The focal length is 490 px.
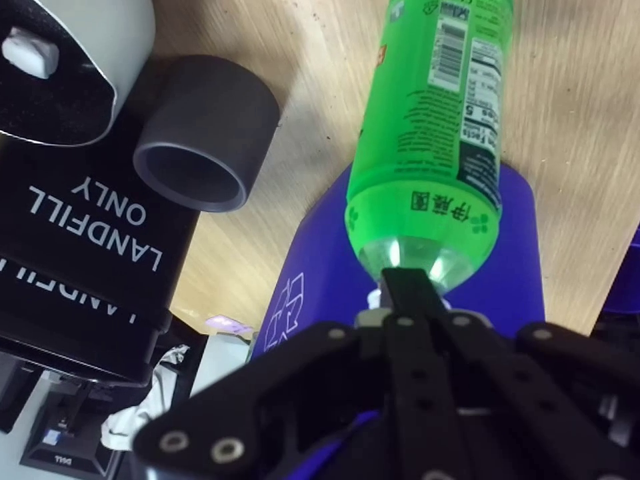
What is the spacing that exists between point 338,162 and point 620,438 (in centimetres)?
34.4

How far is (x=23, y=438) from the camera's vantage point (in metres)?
2.57

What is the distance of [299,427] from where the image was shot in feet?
0.37

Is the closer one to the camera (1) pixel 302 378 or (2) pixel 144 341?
(1) pixel 302 378

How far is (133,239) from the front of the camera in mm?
394

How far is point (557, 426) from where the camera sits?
82mm

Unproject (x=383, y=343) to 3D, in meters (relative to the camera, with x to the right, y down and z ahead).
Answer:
(0.016, 0.026, 0.121)

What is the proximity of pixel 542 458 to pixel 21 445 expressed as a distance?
3.13 metres

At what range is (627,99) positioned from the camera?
0.981 feet

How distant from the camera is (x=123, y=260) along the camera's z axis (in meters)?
0.39

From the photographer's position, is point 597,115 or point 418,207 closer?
point 418,207

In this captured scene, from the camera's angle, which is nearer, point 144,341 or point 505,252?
point 505,252

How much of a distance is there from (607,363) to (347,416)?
0.201 ft

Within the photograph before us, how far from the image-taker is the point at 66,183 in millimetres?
365

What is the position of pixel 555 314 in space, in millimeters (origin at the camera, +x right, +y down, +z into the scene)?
(270, 85, 561)

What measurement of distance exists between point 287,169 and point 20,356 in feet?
0.94

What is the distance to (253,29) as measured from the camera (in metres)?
0.32
